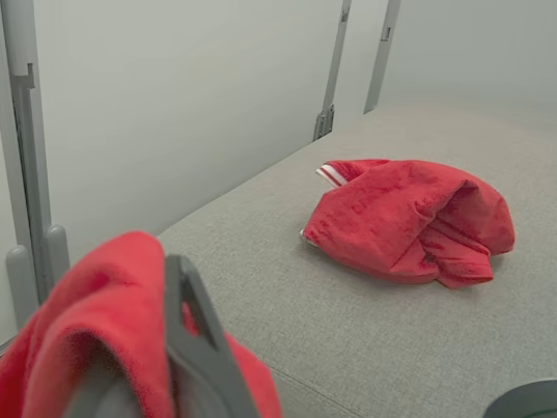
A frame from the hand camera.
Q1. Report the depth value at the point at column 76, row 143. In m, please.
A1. 0.754 metres.

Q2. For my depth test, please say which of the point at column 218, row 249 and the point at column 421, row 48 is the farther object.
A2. The point at column 421, row 48.

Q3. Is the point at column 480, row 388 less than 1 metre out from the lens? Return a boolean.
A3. True

